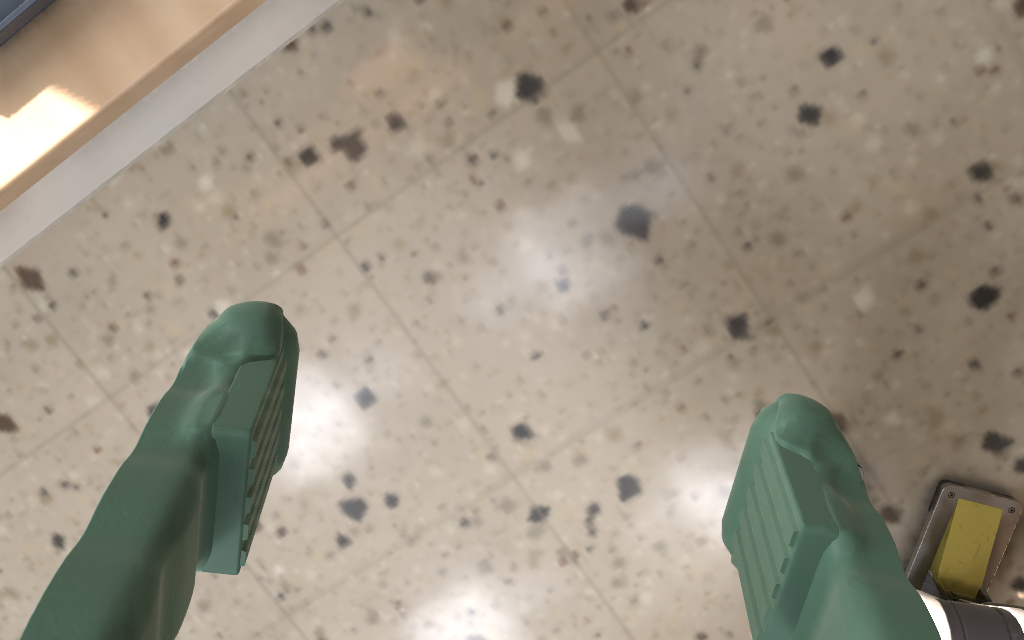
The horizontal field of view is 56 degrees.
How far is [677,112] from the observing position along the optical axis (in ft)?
3.80

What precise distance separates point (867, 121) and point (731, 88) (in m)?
0.17

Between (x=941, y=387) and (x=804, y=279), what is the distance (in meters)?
0.23

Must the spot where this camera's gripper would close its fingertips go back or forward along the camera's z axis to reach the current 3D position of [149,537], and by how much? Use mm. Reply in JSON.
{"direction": "back", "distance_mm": 62}

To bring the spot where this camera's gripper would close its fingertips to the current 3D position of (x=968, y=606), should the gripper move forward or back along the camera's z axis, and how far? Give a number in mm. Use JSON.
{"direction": "forward", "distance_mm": 601}

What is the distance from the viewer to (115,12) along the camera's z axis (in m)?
0.41

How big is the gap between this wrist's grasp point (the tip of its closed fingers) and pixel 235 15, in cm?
31.1

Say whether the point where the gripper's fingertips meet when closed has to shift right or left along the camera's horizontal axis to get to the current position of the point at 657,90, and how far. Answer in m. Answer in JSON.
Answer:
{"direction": "right", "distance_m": 0.174}

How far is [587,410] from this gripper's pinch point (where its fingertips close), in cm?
110.0

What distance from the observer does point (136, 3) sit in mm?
408

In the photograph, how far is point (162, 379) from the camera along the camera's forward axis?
130.3cm

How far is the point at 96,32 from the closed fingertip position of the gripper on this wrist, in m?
0.33

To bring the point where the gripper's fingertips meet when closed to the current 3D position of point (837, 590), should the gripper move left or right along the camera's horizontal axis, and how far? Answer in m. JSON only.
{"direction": "right", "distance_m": 0.044}

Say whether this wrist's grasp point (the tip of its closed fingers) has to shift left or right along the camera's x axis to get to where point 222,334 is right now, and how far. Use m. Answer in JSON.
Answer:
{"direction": "left", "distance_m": 0.049}

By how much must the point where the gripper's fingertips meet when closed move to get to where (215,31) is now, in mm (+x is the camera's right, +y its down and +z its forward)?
(-131, -148, 244)

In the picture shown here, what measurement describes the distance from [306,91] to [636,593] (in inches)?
31.65

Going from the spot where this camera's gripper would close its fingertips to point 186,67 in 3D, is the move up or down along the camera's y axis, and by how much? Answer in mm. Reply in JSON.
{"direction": "up", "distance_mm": 272}

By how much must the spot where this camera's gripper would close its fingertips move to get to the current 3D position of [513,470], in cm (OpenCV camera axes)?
(0.1, 18.3, 112.2)

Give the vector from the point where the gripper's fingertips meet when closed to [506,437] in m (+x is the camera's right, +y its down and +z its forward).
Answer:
(-0.008, 0.137, 1.110)

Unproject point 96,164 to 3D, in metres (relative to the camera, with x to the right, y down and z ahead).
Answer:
(-0.428, -0.160, 0.984)
